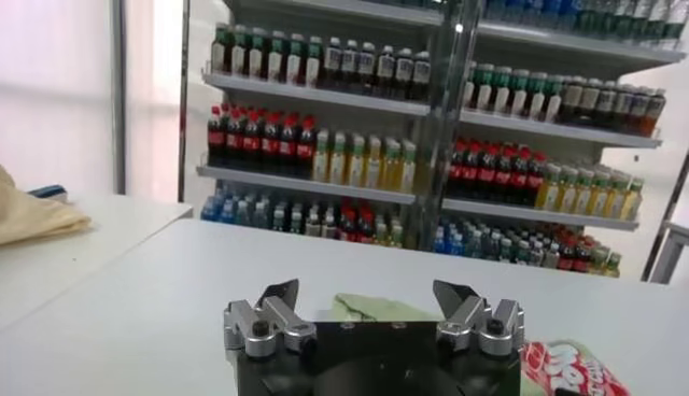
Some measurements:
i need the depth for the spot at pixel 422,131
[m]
1.451 meters from the camera.
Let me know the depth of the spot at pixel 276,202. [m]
Depth: 1.612 meters.
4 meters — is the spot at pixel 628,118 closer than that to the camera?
yes
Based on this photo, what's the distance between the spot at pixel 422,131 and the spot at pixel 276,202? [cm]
It's about 71.1 centimeters.
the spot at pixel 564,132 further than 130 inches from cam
no
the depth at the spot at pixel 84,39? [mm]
1915 millimeters.
